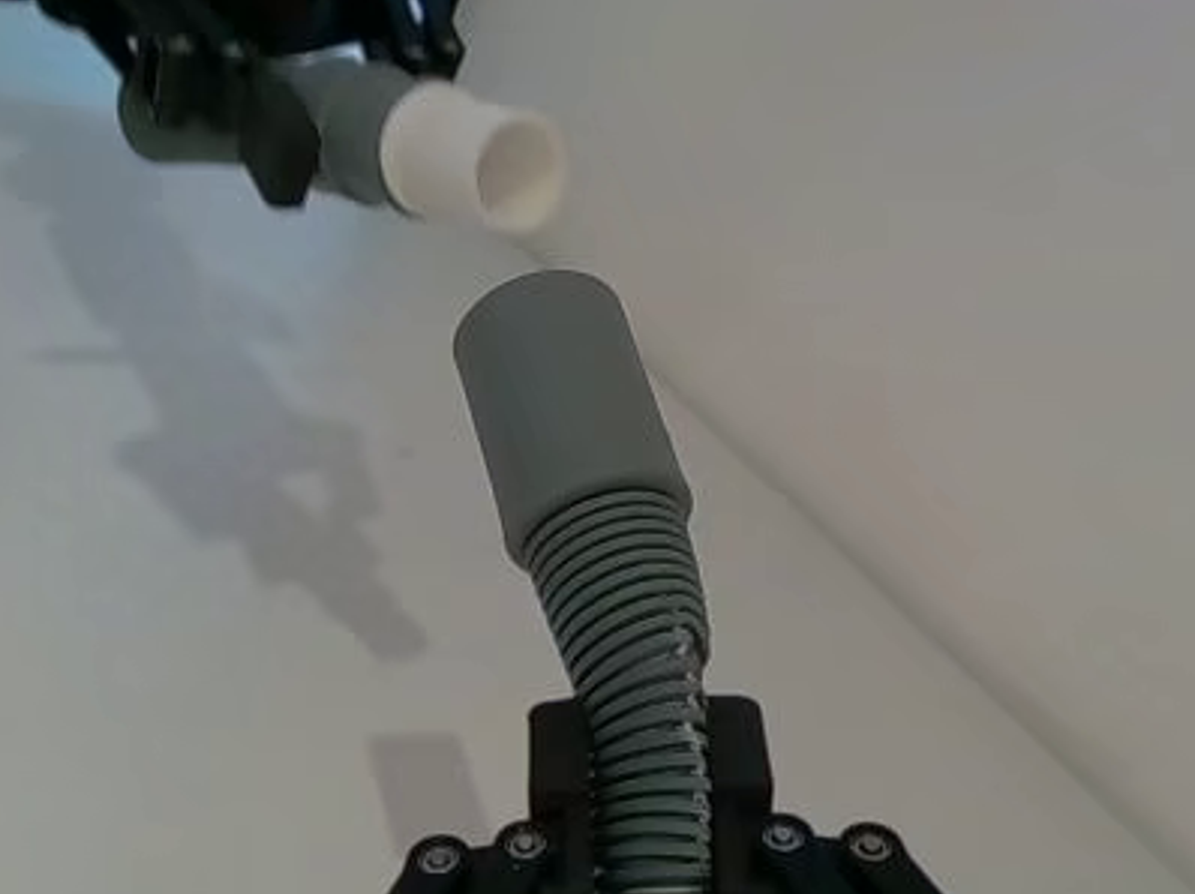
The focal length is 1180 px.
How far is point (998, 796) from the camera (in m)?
0.457
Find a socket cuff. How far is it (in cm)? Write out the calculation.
Pixel: (568, 406)
Opposite edges: (477, 438), (647, 378)
Size in pixels = √((647 - 477)² + (438 - 378)²) = 180 px
Real size ≈ 2.8 cm
Distance = focal length × real size / size in pixels = 1180 × 2.8 / 180 = 18.4 cm
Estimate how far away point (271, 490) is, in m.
0.468
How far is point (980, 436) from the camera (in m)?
0.530
